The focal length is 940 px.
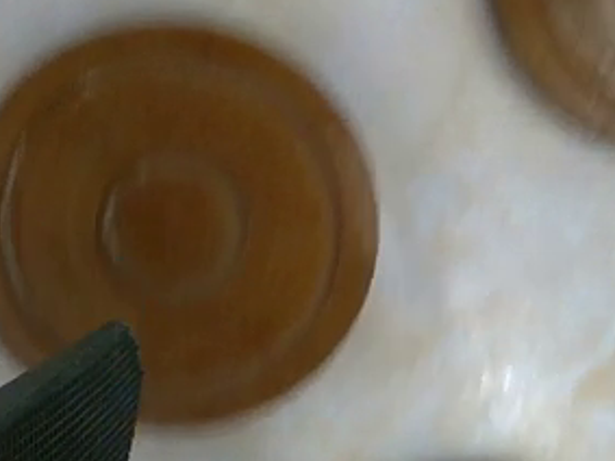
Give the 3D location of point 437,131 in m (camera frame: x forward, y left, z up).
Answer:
(0.260, -0.037, 0.028)

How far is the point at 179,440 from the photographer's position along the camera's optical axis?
26.6 cm

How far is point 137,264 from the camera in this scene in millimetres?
255

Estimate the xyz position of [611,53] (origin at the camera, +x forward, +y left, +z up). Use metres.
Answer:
(0.250, -0.083, 0.048)

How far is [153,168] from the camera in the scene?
0.829ft

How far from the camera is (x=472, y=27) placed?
0.258 m

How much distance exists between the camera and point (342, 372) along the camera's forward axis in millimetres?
265

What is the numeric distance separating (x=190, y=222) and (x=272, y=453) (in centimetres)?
6.9

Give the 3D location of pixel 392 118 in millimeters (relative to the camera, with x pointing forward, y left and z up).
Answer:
(260, -24, 31)

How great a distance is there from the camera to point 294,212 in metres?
0.251

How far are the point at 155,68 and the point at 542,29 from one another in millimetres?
103

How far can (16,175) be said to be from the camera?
0.822ft

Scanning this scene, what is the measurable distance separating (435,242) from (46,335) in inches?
4.25

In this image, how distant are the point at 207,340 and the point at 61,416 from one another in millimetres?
141

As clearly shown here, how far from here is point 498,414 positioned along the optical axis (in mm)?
266

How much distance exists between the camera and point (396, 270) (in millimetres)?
263

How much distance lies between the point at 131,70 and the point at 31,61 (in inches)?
1.16

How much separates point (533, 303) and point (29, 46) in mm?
155
